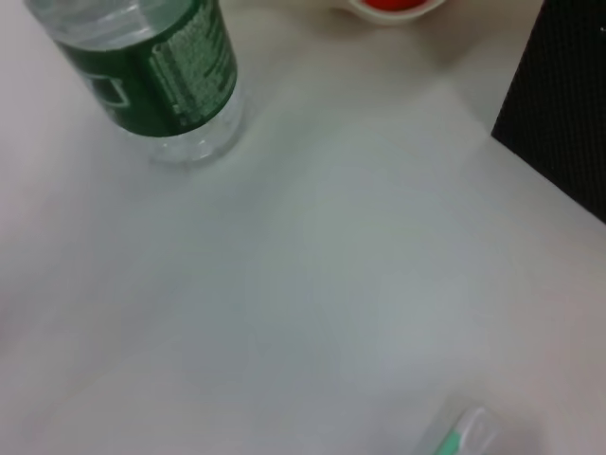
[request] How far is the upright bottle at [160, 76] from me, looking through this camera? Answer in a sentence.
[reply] Seen from the camera, the upright bottle at [160, 76] lies at a depth of 20.1 cm.
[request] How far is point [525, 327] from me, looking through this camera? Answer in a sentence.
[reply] Seen from the camera, point [525, 327] lies at a depth of 21.9 cm.
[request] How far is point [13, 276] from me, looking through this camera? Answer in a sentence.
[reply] Seen from the camera, point [13, 276] lies at a depth of 24.6 cm.
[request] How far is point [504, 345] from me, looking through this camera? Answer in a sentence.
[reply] Seen from the camera, point [504, 345] lies at a depth of 21.7 cm.
